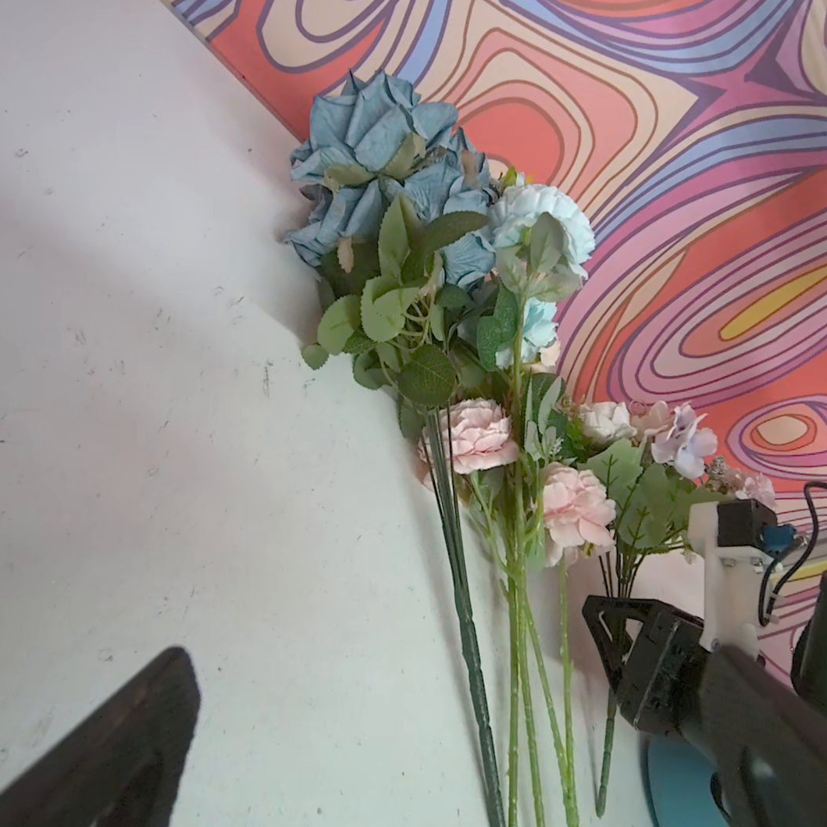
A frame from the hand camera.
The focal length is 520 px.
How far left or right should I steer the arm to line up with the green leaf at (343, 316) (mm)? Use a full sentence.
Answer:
Centering the tool tip on the green leaf at (343, 316) calls for a sideways translation of 54 millimeters to the left.
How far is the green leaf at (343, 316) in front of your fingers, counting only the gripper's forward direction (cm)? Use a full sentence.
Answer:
Counting only the direction the gripper points, the green leaf at (343, 316) is ahead of the jaw tips by 20.9 centimeters.
